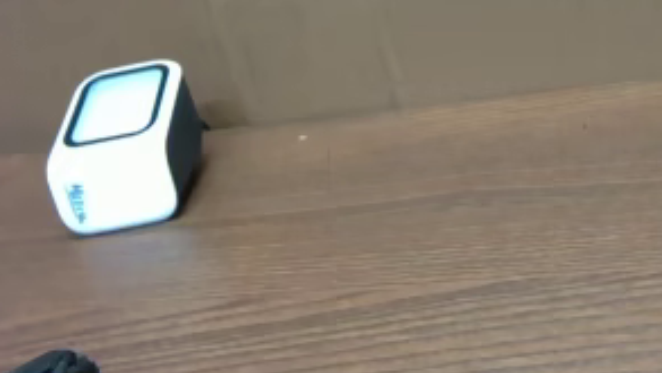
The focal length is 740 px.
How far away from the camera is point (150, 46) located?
2.312 feet

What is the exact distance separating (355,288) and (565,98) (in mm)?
264

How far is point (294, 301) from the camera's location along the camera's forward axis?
17.67 inches

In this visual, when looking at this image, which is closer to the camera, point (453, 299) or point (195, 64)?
point (453, 299)

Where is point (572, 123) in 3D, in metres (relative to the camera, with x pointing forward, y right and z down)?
(0.546, 0.187, -0.048)

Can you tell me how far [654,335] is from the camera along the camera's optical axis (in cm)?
33.7

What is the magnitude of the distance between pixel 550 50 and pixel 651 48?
84 millimetres

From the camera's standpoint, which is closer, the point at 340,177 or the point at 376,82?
the point at 340,177

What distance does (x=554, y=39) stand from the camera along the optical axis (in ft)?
1.916

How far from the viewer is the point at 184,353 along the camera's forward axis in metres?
0.435

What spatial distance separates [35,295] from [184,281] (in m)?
0.110

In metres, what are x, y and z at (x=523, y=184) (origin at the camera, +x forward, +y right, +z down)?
(0.487, 0.131, -0.001)

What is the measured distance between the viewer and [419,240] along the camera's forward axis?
46.6 centimetres

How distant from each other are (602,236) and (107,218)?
1.186 feet

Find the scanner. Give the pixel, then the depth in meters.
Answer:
[120, 143], 0.572 meters

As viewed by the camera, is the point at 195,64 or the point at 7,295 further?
the point at 195,64

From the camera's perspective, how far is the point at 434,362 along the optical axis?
0.368 m

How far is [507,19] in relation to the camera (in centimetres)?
58.8
